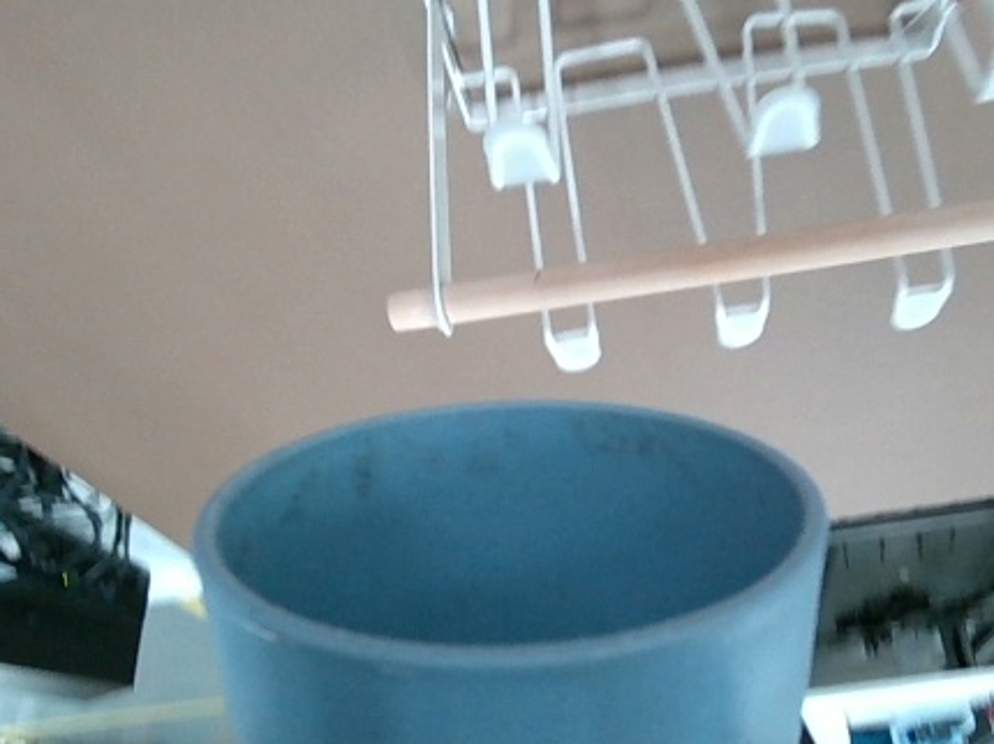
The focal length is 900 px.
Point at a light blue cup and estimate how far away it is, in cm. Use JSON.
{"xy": [579, 650], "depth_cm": 8.2}
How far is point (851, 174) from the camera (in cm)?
51.2
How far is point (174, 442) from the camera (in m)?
0.69
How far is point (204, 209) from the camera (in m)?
0.49
